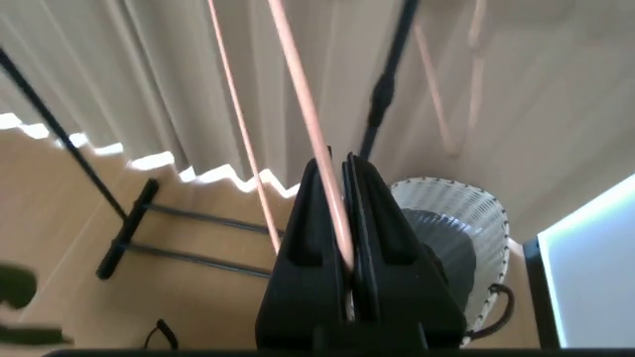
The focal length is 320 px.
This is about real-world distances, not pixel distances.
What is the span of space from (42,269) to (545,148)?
1593 millimetres

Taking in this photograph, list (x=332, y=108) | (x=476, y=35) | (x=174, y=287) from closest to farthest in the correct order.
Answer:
(x=476, y=35) → (x=332, y=108) → (x=174, y=287)

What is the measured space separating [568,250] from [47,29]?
5.078ft

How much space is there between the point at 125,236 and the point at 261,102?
2.293ft

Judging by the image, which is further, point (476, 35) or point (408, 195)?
point (408, 195)

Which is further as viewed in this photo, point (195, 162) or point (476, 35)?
point (195, 162)

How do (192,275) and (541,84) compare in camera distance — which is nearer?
(541,84)

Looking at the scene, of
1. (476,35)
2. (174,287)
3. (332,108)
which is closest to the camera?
(476,35)

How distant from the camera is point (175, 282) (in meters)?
1.071

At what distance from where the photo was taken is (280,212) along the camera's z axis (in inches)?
47.67

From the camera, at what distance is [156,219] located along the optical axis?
3.878ft

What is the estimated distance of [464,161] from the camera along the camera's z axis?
0.946m

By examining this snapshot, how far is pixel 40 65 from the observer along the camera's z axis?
2.644 feet

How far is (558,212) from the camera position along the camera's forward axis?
1045 mm

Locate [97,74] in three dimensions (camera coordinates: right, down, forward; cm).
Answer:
(-57.2, -27.3, 83.3)

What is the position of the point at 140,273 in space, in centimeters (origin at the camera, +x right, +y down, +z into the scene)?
(-59.2, 31.6, 107.7)

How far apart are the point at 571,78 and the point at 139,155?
1.274 m

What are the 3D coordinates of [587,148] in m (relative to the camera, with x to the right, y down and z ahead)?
(0.707, -0.081, 0.831)

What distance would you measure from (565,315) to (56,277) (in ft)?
5.391

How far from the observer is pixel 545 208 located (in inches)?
42.57

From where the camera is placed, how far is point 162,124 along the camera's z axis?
0.939m

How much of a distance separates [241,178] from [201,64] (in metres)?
0.492

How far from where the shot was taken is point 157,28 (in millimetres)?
693
